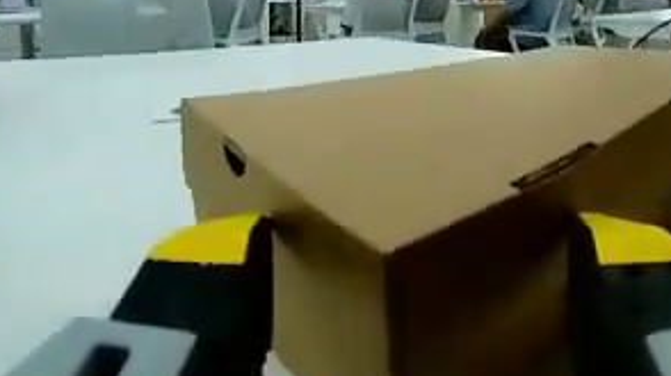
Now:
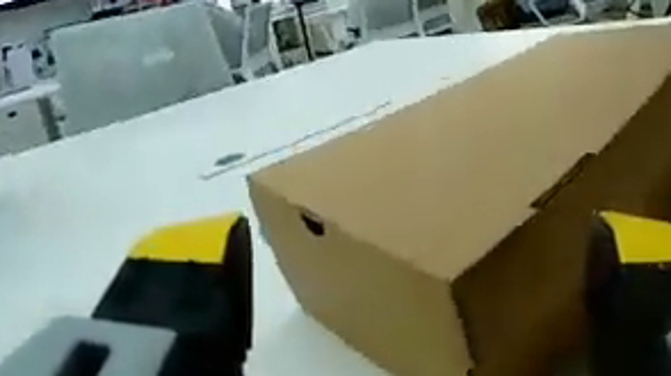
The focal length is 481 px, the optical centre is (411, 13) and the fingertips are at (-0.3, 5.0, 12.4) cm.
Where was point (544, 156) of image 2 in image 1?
[529, 143]
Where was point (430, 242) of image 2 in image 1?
[372, 208]
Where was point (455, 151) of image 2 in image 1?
[422, 118]
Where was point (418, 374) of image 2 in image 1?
out of view
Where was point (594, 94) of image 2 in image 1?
[597, 96]
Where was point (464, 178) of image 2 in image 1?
[426, 145]
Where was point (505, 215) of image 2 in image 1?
[470, 192]
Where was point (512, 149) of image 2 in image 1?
[491, 128]
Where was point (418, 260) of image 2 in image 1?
[352, 225]
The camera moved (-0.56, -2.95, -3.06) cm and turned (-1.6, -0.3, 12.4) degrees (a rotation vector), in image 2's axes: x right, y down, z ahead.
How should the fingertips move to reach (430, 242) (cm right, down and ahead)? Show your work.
In image 1: (372, 208)
Lens distortion: too large to triangulate
Depth by eye ≈ 14.1 cm
Right of the camera ≈ 0.6 cm
Down from the camera ≈ 7.3 cm
Offset = (right, down, depth) - fingertips = (0.6, 7.3, 14.1) - (-0.3, 5.0, 12.4) = (0.9, 2.3, 1.7) cm
Between the fingers? no
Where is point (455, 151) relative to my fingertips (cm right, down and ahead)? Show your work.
In image 1: (422, 118)
Lens distortion: small
Without the rotation = (422, 118) rotated by (1.6, 0.3, -12.4) degrees = (445, 99)
Parallax in y = 99 - 151 = -52 px
Pixels from centre = 99 - 13 = 86 px
Depth = (focal length × move down - pixels from centre × move ahead) / parallax = (481 × (-2.95) - 86 × (-3.06)) / (-52) = (-1418.95 - (-263.16)) / (-52) = -1155.79 / (-52) = 22.2 cm
Right of the camera ≈ 2.1 cm
Down from the camera ≈ 6.6 cm
Offset = (right, down, depth) - fingertips = (2.1, 6.6, 22.2) - (-0.3, 5.0, 12.4) = (2.4, 1.6, 9.8) cm
Between the fingers? no
